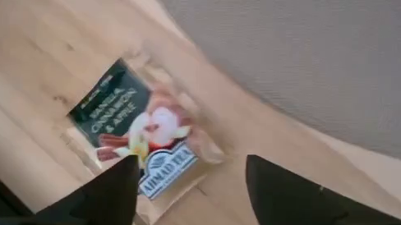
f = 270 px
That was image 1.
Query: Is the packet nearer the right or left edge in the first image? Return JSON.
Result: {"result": "left"}
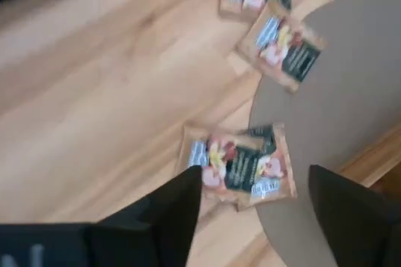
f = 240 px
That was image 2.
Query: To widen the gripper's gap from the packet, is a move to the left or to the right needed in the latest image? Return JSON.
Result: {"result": "left"}
